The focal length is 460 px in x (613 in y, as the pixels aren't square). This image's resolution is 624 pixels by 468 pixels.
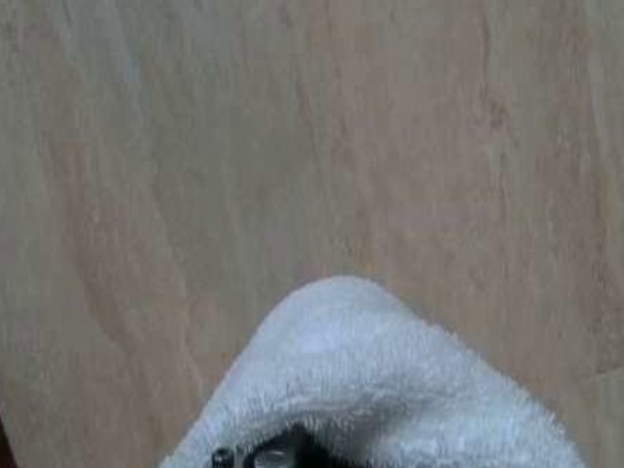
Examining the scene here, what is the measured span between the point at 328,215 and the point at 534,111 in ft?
0.603

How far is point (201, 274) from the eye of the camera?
0.387 meters

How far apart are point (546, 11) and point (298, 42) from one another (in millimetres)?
199

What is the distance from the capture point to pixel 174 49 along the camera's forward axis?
363mm

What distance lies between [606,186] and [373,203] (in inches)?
7.96

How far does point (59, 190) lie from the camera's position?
37.9cm

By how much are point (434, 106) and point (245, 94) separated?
0.504 feet

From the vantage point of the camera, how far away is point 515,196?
382mm

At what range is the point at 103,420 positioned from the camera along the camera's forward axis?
0.405m

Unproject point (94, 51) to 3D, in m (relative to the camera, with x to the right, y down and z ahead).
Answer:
(-0.167, -0.106, 0.363)

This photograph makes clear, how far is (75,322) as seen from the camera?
395mm

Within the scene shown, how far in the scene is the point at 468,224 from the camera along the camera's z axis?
385 millimetres

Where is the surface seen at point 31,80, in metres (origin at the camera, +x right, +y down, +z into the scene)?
(-0.216, -0.089, 0.366)

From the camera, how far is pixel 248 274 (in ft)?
1.267
